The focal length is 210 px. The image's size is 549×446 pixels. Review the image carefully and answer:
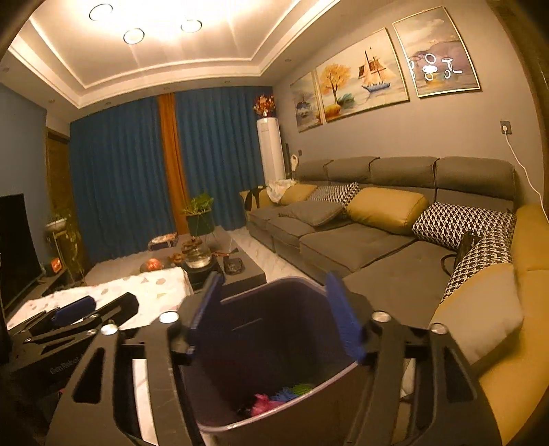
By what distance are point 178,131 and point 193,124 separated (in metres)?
0.26

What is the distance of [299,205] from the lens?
1.98 metres

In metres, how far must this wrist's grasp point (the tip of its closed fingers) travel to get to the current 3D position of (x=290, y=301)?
0.24

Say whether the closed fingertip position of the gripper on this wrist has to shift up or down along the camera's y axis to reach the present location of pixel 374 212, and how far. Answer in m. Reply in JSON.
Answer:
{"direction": "up", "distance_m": 0.122}

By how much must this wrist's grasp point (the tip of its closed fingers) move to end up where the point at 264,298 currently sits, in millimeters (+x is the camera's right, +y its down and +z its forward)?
(-16, 88, 216)

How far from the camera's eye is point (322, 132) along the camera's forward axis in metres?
2.41

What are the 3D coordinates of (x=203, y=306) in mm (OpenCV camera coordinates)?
(-31, 37, 86)

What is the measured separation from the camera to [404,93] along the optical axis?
124.9cm

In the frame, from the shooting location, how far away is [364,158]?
1.79 meters

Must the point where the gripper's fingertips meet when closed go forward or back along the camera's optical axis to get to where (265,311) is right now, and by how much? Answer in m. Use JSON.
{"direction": "forward", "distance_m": 0.215}

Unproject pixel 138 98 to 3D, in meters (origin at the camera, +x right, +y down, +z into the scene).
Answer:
(-2.054, -1.932, 2.341)

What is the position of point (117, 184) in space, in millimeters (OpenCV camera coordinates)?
(-2311, -599, 2494)

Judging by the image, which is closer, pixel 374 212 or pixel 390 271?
pixel 390 271

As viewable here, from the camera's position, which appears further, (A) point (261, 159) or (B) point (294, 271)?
(A) point (261, 159)

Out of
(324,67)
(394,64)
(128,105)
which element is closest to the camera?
(394,64)

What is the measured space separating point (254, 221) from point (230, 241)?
0.91 meters

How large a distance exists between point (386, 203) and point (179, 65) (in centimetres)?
300.1

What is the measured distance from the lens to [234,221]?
336.0 centimetres

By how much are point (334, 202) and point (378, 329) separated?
5.668ft

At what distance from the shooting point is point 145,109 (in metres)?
2.46

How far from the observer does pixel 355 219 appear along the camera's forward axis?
156.4 cm

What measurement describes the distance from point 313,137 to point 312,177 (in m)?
0.58

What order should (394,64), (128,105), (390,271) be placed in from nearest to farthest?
(390,271)
(394,64)
(128,105)

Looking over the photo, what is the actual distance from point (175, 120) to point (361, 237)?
2985mm

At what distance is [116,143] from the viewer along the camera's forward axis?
2.37m

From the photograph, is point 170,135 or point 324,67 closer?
point 324,67

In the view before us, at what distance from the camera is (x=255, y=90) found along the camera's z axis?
3079mm
